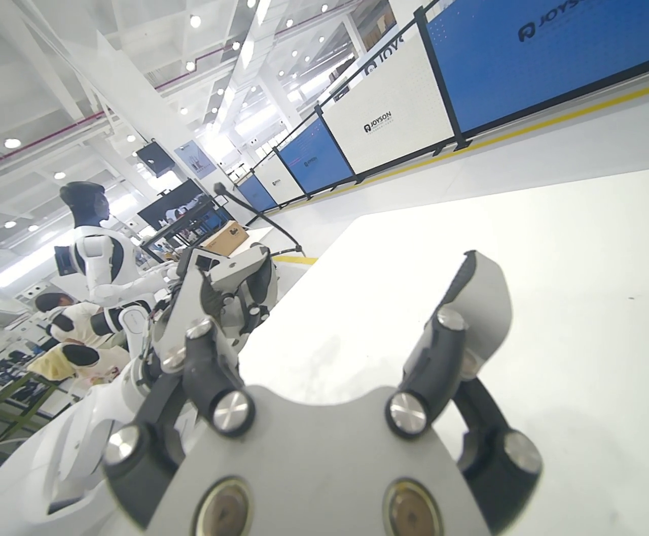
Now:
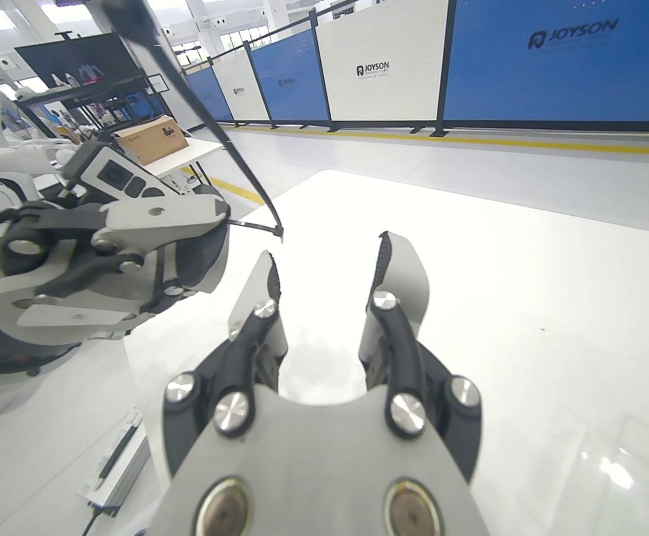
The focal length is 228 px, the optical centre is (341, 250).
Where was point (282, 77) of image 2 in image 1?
[306, 159]
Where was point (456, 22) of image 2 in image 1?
[437, 56]
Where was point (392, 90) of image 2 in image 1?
[400, 130]
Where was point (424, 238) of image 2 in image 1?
[465, 245]
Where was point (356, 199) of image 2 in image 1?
[392, 231]
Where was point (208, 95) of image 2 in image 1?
[256, 194]
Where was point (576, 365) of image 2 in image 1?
out of view
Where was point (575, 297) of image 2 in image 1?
out of view
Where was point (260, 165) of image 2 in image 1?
[306, 232]
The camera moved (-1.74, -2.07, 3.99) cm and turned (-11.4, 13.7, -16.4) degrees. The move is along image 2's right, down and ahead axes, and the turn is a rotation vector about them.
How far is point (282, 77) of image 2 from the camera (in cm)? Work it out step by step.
In image 1: (306, 159)
Lens distortion: small
Without the rotation = (306, 159) rotated by (11.4, -13.7, 16.4) degrees = (280, 78)
Shift in x = 280 - 282 = -2 px, too small to triangulate
Depth by eye: about 296.4 cm
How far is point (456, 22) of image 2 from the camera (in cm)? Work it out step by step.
In image 1: (437, 56)
Lens distortion: small
Without the rotation = (437, 56) rotated by (11.4, -13.7, 16.4) degrees = (450, 24)
Shift in x = 450 - 456 = -6 px, too small to triangulate
Depth by eye: about 166.3 cm
